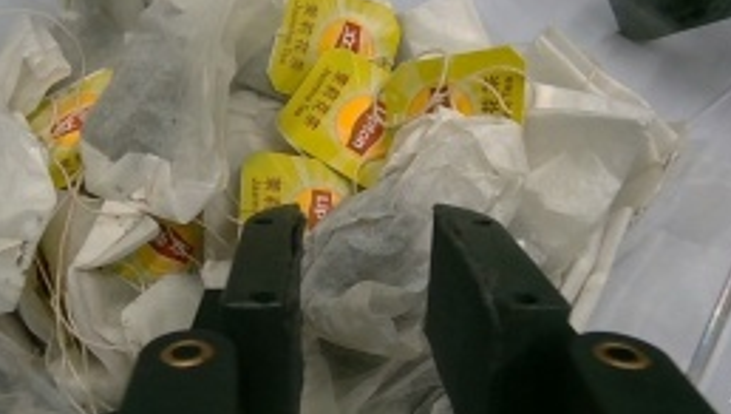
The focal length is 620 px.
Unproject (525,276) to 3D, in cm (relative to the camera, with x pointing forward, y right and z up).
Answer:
(7.8, 1.9, -0.9)

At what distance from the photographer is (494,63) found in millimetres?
124

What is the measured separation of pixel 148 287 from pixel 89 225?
0.017 m

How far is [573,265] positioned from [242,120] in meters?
0.078

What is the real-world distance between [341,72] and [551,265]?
0.216 ft

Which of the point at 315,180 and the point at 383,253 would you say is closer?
the point at 383,253

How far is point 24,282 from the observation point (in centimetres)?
10.9

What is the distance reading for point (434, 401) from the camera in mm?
110

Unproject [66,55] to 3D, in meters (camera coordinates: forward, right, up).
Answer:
(0.147, -0.074, 0.038)

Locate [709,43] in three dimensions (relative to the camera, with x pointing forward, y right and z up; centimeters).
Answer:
(24.8, 13.0, 6.2)

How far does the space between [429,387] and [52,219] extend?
0.253 feet

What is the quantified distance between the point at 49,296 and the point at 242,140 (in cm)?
5.2

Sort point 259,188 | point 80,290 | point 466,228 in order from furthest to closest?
point 259,188
point 80,290
point 466,228

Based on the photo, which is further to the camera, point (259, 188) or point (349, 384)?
point (259, 188)

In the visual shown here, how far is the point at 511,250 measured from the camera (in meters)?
0.084

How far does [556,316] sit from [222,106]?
3.09 inches

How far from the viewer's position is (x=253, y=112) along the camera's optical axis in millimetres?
144

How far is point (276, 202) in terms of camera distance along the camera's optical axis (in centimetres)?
13.1

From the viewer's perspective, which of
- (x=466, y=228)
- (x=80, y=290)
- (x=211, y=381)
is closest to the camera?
(x=211, y=381)

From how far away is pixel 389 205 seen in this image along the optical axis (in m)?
0.113

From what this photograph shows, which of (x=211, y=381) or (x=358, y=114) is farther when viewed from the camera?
(x=358, y=114)

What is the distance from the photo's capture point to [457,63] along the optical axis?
0.128 metres

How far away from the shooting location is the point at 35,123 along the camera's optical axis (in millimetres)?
133
